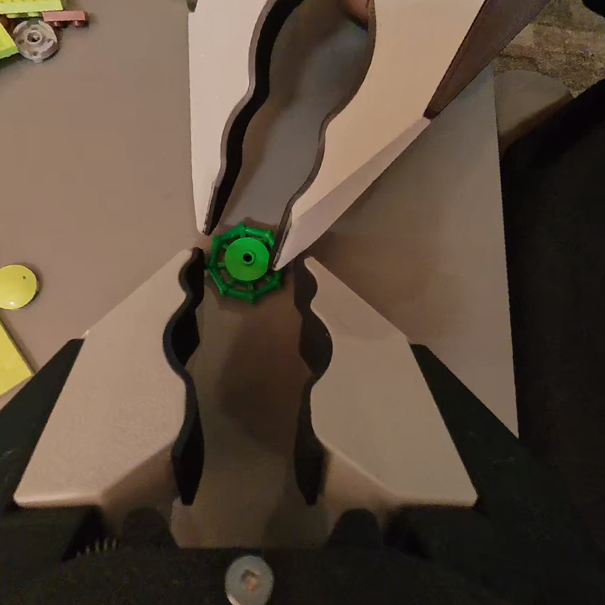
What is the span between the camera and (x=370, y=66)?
4.27 inches

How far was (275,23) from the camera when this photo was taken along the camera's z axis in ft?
0.378

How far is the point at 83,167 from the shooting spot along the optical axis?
149 millimetres

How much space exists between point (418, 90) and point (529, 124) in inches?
8.43

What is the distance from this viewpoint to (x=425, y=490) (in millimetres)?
67

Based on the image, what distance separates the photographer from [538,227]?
190 millimetres

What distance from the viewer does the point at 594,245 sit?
18.0 centimetres

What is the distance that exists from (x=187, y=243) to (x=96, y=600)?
121 millimetres

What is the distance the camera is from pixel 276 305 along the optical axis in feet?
0.502

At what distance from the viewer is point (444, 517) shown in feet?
0.211

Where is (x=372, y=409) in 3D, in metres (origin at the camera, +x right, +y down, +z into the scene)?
(0.012, 0.020, 0.080)

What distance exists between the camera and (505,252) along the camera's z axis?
17.6 centimetres

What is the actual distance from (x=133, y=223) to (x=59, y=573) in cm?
12.4

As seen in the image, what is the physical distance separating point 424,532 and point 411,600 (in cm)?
1.2

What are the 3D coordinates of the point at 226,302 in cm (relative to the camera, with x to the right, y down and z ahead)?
(-2.9, 0.0, 15.0)

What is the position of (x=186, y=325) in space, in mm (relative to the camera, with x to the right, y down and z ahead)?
(-30, 6, 101)
